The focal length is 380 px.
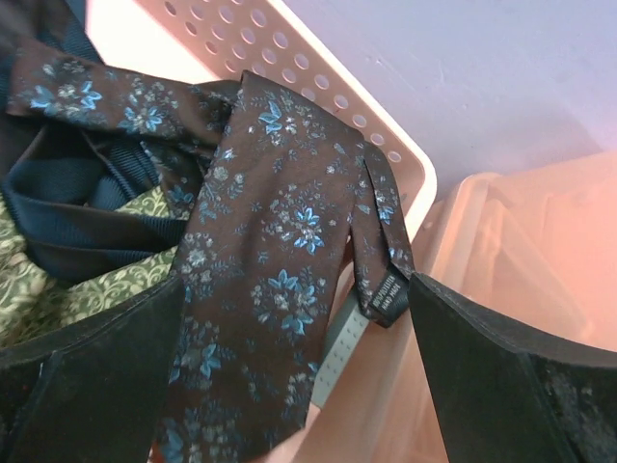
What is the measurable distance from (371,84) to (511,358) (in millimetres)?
176

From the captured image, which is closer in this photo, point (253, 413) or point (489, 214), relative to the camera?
point (253, 413)

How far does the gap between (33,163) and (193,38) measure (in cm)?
11.2

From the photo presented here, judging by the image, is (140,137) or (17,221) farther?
(140,137)

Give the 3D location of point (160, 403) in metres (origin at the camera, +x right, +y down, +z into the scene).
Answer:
(-0.049, 0.055, 0.122)

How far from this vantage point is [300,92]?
21.3cm

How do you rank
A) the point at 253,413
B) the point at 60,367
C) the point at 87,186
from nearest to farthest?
the point at 60,367
the point at 253,413
the point at 87,186

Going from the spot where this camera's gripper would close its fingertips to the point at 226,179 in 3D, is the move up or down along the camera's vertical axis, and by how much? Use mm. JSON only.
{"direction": "up", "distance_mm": 42}

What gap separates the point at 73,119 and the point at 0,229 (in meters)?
0.057

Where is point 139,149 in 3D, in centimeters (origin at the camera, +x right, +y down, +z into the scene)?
(-8.7, -4.3, 19.0)

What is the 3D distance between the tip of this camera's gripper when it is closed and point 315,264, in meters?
0.018

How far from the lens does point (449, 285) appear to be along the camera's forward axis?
0.595ft

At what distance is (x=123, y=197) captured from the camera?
185mm

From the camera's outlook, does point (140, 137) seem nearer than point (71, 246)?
No

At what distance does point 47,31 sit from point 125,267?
128 millimetres

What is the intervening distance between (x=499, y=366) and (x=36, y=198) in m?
0.187

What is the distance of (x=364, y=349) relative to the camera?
195mm

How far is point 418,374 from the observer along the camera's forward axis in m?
0.164

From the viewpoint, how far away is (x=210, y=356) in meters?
0.151

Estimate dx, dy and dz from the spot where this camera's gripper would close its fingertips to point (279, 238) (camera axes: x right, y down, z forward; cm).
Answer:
(-0.8, -1.7, 1.3)

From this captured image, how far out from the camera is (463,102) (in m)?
0.198

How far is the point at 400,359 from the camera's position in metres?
0.174

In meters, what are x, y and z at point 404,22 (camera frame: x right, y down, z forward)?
(0.043, -0.098, 0.175)

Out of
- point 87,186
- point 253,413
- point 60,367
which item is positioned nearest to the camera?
point 60,367

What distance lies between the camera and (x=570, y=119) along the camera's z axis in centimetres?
18.0

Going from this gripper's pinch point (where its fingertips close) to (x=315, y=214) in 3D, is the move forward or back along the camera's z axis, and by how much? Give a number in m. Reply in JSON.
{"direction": "forward", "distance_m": 0.019}

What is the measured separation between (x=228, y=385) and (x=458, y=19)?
18.4 cm
